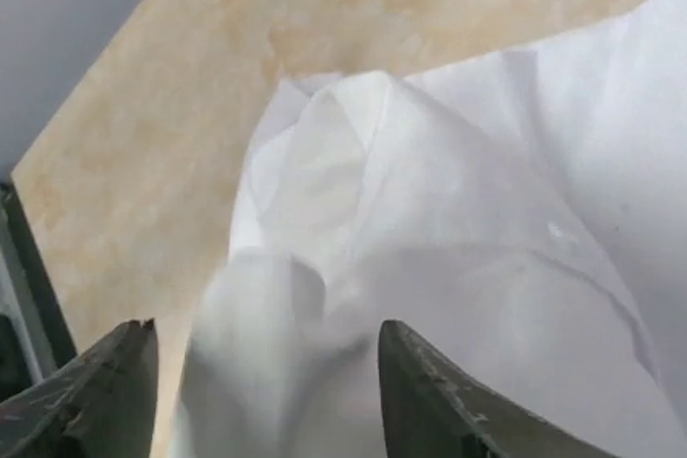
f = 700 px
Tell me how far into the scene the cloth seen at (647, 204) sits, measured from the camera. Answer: Maybe 30 cm.
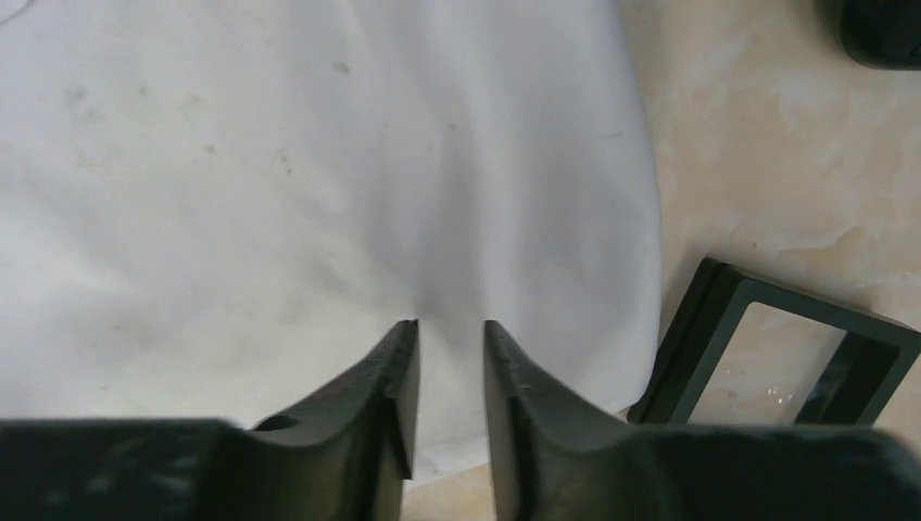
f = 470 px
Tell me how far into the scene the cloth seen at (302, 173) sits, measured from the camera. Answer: Maybe 15 cm.
